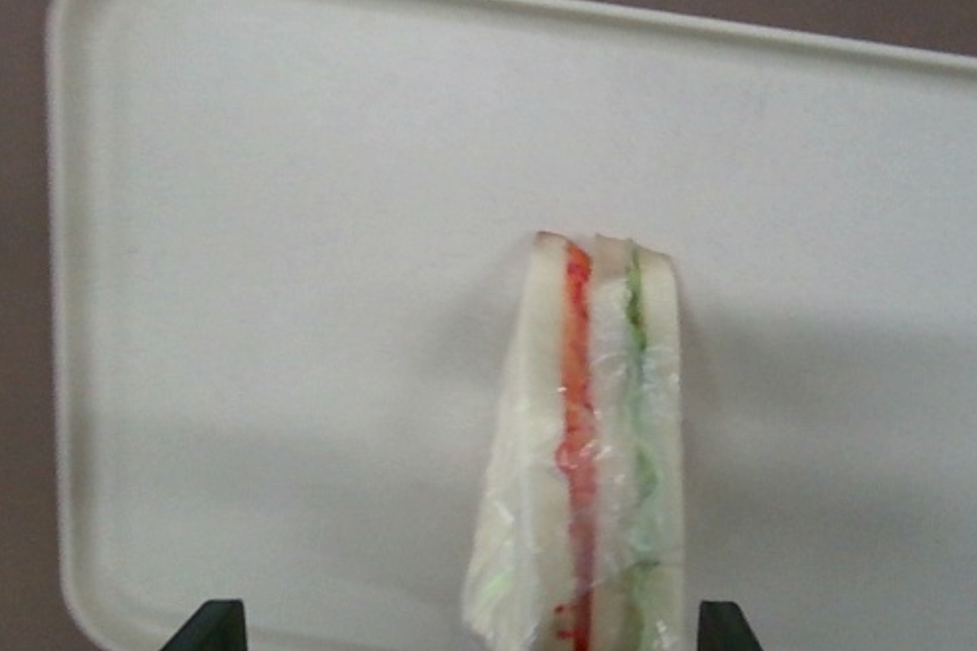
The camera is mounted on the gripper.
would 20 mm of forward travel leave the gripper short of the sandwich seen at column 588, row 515 yes
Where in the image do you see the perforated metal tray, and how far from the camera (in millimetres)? not visible
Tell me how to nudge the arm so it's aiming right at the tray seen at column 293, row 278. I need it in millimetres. left by 73 / up by 65
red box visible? no
